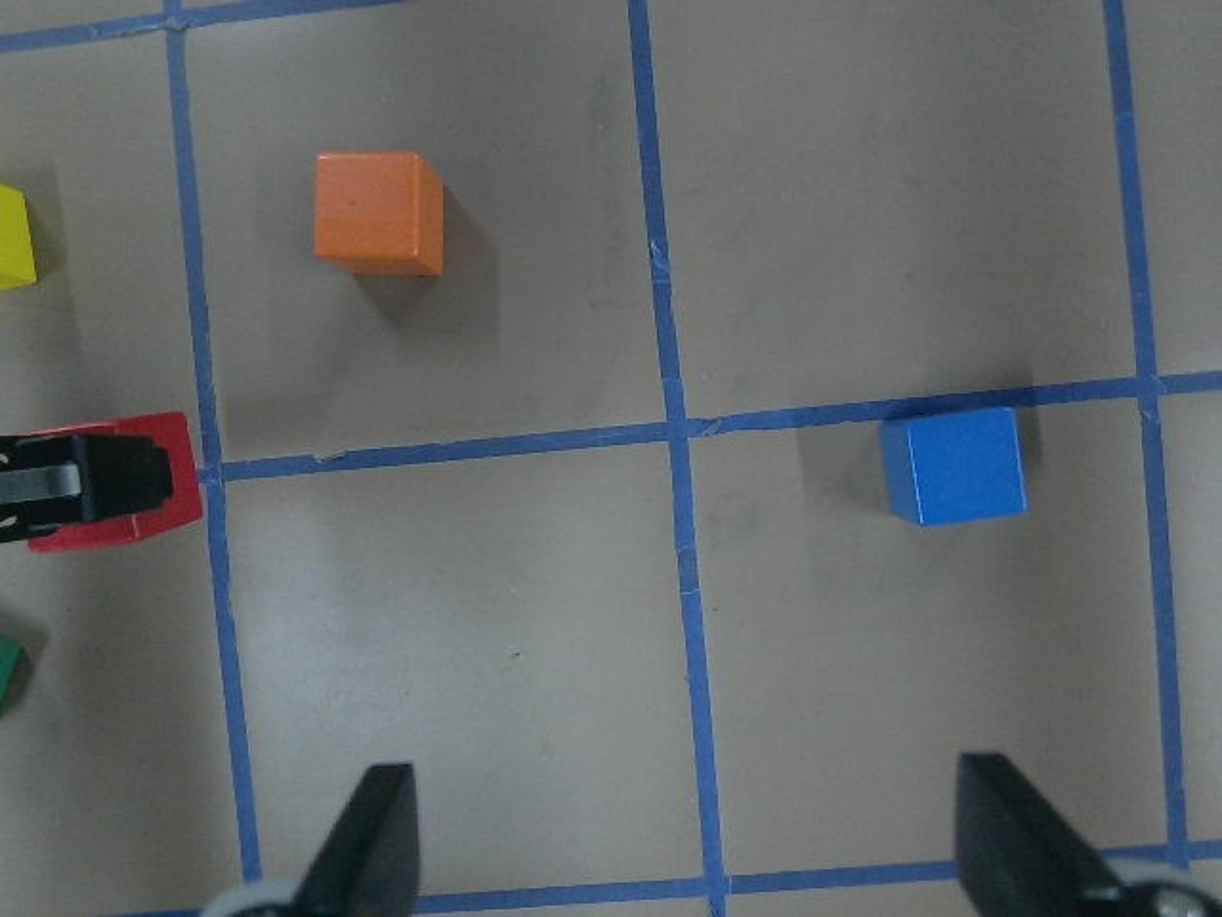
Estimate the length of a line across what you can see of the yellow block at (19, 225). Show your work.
Actual span: about 5.1 cm
Edge pixels: (19, 191), (19, 285)
Apparent span = 285 - 191 = 94 px
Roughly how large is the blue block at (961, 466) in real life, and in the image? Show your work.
Actual span: about 6.2 cm
Edge pixels: (886, 476), (1020, 459)
Apparent span = sqrt((1020 - 886)^2 + (476 - 459)^2) = 135 px
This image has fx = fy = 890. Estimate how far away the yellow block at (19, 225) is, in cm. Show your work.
Distance from the camera = focal length * actual span / apparent span = 890 * 5.1 / 94 = 48.3 cm
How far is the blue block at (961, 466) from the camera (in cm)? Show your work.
Distance from the camera = focal length * actual span / apparent span = 890 * 6.2 / 135 = 40.9 cm
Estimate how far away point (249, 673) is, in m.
0.471
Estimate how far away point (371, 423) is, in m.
0.464
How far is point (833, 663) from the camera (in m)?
0.457
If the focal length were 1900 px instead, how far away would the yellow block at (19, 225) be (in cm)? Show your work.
Distance from the camera = focal length * actual span / apparent span = 1900 * 5.1 / 94 = 103.1 cm
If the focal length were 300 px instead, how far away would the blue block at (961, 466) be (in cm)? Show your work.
Distance from the camera = focal length * actual span / apparent span = 300 * 6.2 / 135 = 13.8 cm
